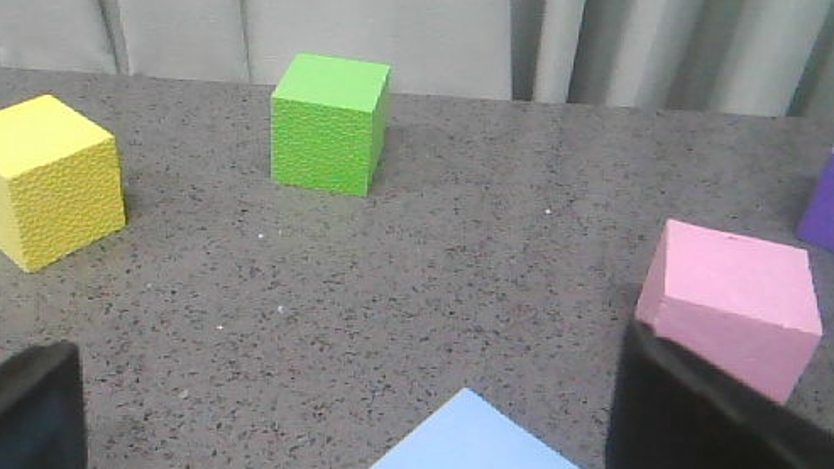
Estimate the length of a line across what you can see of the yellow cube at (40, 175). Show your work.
True size ≈ 8.4 cm
Edges: (16, 106), (67, 253)
Apparent size = sqrt((67 - 16)^2 + (253 - 106)^2) = 156 px
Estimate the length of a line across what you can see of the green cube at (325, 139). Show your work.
True size ≈ 8.1 cm
Edges: (319, 187), (337, 58)
Apparent size = sqrt((337 - 319)^2 + (187 - 58)^2) = 130 px
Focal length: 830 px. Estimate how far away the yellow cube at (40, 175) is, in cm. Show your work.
Depth = focal length * true size / apparent size = 830 * 8.4 / 156 = 44.7 cm
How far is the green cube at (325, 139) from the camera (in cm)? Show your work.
Depth = focal length * true size / apparent size = 830 * 8.1 / 130 = 51.7 cm
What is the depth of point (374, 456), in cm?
35.1
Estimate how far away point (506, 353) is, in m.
0.405
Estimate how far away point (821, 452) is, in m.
0.075
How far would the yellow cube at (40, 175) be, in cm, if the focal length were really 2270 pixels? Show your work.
Depth = focal length * true size / apparent size = 2270 * 8.4 / 156 = 122.2 cm
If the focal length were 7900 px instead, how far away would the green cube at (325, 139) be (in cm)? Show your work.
Depth = focal length * true size / apparent size = 7900 * 8.1 / 130 = 492.2 cm
